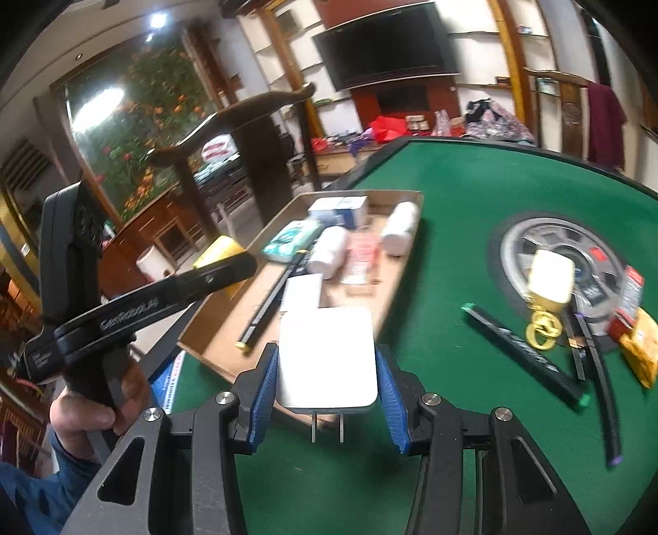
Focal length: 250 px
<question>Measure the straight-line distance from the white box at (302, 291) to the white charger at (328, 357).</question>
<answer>13.5 centimetres</answer>
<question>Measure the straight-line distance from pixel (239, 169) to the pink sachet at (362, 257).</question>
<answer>152.5 centimetres</answer>
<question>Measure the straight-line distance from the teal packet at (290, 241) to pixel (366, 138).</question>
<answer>222.9 centimetres</answer>
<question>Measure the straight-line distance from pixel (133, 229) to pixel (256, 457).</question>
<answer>271.7 centimetres</answer>
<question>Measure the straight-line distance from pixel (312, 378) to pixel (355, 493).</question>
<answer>11.5 centimetres</answer>
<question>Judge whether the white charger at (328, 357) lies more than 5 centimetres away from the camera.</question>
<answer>Yes</answer>
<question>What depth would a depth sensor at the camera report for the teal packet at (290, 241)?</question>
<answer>33.0 centimetres</answer>
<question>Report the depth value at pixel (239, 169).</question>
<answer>148.2 centimetres</answer>
